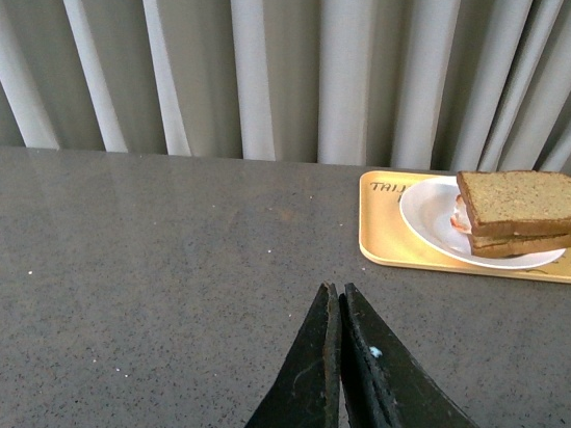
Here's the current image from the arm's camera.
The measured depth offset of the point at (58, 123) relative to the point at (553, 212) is 30.9 cm.
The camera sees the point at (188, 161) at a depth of 73.3 cm.
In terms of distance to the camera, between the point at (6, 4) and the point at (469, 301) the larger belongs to the point at (6, 4).
